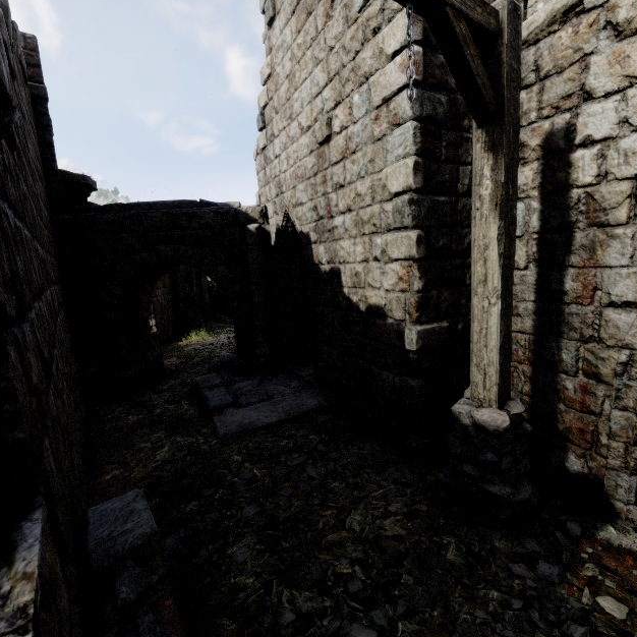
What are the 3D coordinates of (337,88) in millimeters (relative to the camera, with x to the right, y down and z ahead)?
(299, -3635, 5143)

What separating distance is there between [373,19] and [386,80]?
90cm

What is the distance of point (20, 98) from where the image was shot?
4874 mm

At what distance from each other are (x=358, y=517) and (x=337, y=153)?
206 inches

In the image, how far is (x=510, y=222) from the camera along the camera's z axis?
302 cm

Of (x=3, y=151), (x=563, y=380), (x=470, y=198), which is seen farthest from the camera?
(x=470, y=198)

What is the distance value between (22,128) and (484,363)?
639 cm

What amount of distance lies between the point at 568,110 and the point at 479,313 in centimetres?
242

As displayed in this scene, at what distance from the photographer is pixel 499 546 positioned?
9.89 ft

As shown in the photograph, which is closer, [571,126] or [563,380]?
[571,126]

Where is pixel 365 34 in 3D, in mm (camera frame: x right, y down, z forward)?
(640, -3840, 4405)

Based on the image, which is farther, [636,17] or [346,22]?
[346,22]

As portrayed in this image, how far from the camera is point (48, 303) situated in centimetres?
319

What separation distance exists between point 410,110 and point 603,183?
7.16 feet

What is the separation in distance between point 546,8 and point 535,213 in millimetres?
2088

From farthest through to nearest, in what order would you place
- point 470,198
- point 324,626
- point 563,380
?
1. point 470,198
2. point 563,380
3. point 324,626

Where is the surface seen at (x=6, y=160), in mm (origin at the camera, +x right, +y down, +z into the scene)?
(-1715, -871, 1794)

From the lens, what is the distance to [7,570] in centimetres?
74

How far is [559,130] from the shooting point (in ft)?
11.7

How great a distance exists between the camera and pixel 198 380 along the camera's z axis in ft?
27.2

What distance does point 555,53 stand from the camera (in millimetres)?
3493

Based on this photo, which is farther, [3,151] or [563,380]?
[563,380]

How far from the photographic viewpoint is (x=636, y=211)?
3.10 metres
